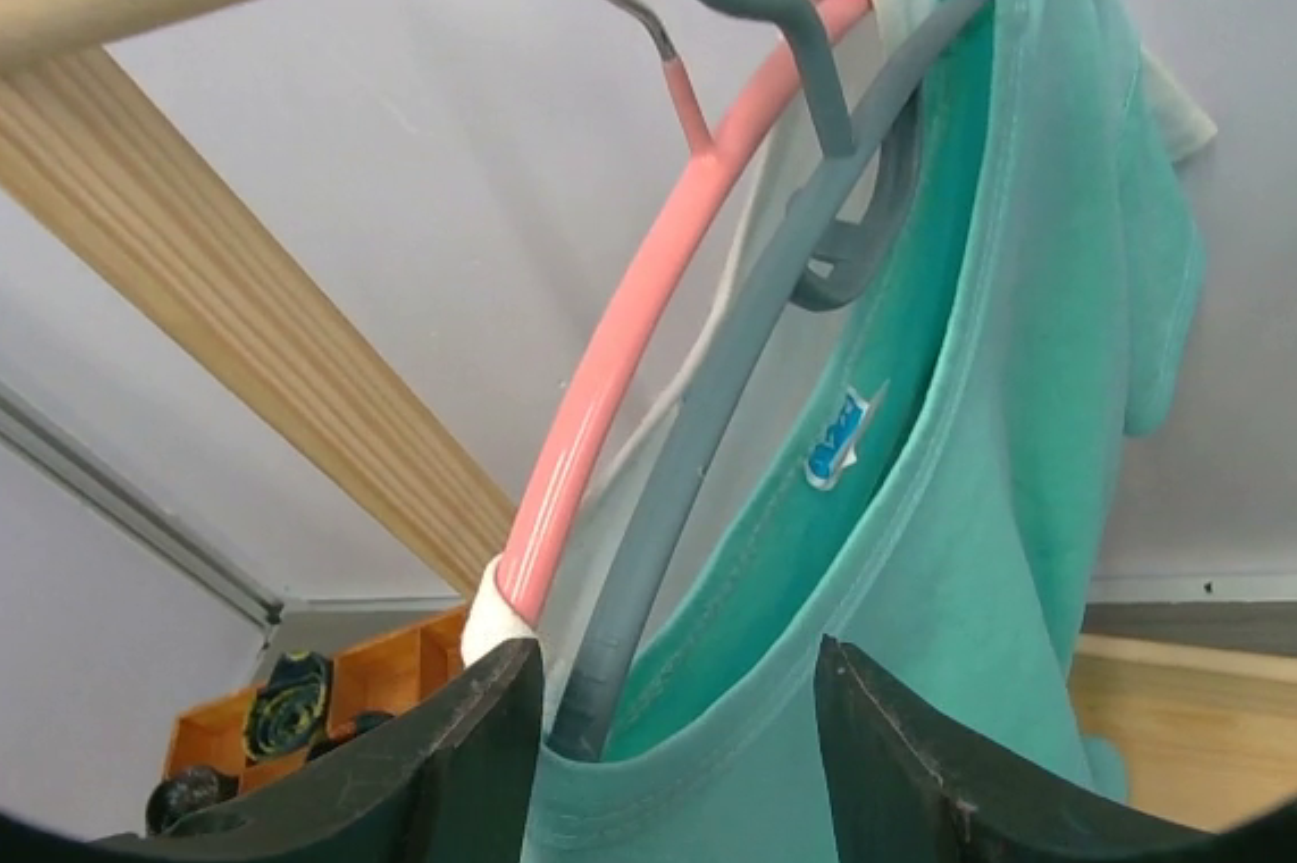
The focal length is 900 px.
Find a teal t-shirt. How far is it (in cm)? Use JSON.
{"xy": [1073, 189], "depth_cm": 26.9}
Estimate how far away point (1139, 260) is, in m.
0.35
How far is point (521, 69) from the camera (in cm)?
41.5
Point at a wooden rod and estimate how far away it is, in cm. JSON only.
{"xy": [73, 139], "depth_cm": 23.9}
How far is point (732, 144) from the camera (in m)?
0.18
